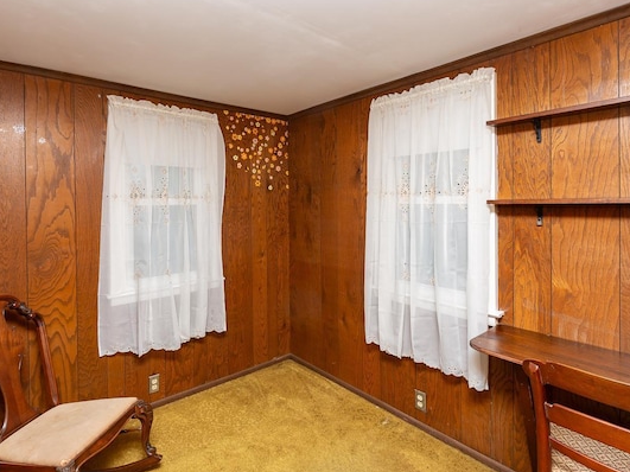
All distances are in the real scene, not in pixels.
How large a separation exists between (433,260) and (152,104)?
2190 mm

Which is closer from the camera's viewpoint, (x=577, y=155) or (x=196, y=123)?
(x=577, y=155)

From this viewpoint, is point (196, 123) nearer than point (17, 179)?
No

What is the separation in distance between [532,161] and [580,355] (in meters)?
0.96

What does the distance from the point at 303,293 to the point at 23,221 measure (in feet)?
7.14

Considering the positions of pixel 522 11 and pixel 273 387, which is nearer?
pixel 522 11

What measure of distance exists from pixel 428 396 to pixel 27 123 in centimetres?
303

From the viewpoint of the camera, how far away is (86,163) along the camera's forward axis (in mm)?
2381

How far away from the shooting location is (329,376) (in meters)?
3.19

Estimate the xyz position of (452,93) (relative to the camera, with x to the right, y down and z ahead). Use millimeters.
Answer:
(799, -835, 2225)

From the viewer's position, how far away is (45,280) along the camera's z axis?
7.37ft

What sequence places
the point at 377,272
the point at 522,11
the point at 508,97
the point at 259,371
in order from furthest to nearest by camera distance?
1. the point at 259,371
2. the point at 377,272
3. the point at 508,97
4. the point at 522,11

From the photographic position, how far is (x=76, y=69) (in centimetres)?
221

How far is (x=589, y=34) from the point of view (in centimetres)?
180

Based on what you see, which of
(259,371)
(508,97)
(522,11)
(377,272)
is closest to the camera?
(522,11)

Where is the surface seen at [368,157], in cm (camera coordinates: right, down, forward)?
(38, -57, 271)

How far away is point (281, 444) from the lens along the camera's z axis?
2.35m

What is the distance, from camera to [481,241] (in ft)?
6.97

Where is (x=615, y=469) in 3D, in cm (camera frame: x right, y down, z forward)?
(105, 82, 136)

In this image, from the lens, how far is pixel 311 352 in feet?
11.1

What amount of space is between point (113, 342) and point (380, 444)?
189 cm

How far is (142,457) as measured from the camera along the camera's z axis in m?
2.18

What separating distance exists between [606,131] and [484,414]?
1613 millimetres
